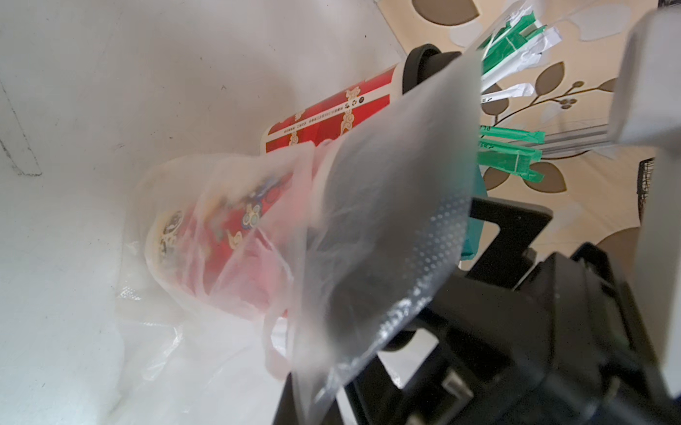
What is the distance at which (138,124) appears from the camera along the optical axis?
0.226 meters

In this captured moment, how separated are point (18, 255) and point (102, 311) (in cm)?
5.7

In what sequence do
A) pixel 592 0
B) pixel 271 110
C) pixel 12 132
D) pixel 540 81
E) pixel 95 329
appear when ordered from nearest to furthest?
pixel 12 132 → pixel 95 329 → pixel 271 110 → pixel 592 0 → pixel 540 81

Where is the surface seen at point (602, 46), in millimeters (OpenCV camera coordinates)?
(433, -261, 586)

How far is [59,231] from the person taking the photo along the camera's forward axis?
185 millimetres

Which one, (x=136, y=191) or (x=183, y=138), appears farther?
(x=183, y=138)

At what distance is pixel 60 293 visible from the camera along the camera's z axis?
18.4 centimetres

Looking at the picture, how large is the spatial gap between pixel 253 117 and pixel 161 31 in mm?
102

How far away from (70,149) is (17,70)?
4.9cm

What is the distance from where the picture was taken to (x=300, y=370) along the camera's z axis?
0.085 meters

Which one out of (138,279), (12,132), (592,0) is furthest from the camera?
(592,0)

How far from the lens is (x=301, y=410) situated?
0.248 ft

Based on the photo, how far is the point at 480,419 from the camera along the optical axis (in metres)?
0.099

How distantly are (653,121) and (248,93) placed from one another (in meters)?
0.288

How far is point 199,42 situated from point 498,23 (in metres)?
0.271

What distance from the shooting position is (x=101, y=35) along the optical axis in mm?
209

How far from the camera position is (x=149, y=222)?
228 mm

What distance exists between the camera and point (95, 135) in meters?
0.203

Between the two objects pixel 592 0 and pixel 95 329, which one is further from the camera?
pixel 592 0

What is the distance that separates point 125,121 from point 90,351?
147 millimetres

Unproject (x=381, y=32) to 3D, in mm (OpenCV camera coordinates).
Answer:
(64, -279, 543)

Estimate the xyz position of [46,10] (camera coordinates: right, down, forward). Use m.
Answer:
(-0.185, -0.119, 0.184)
